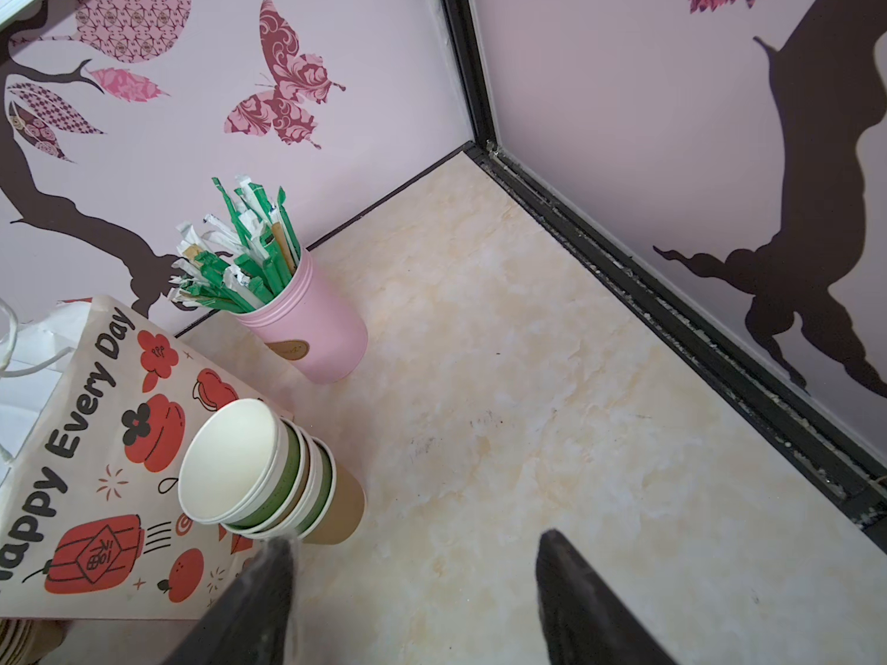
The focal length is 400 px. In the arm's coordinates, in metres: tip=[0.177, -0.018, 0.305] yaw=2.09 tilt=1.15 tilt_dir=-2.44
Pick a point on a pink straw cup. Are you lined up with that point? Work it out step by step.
Pink straw cup: pixel (308, 325)
Going straight down, the gripper lands at: (553, 616)
Gap right in the image ≈ -0.198 m
Gap up in the image ≈ 0.255 m
Image right, in the arm's axes = (cos(yaw), sin(yaw)) = (cos(2.09), sin(2.09)) = (-0.496, 0.868)
Image up, in the arm's axes = (-sin(yaw), cos(yaw)) = (-0.868, -0.496)
Move = gap right × image right + gap up × image up = -0.198 × (-0.496, 0.868) + 0.255 × (-0.868, -0.496) = (-0.123, -0.298) m
New position = tip + move = (0.177, -0.018) + (-0.123, -0.298) = (0.054, -0.316) m
Length of the move = √((-0.123)² + (-0.298)²) = 0.322 m
Lined up (within 0.02 m)? 0.322 ≥ 0.02, so no
